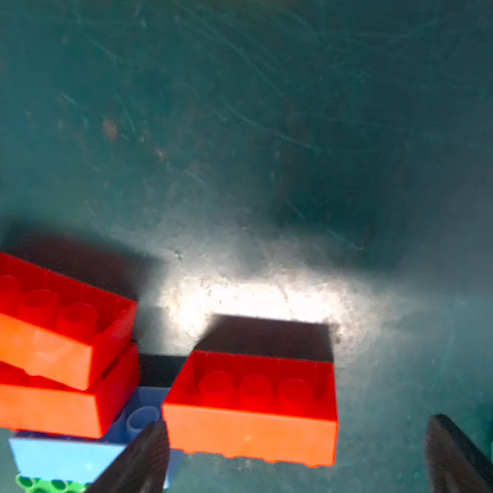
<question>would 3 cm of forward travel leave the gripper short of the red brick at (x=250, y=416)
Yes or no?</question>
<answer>no</answer>
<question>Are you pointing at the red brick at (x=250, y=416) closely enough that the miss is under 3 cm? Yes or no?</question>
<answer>yes</answer>
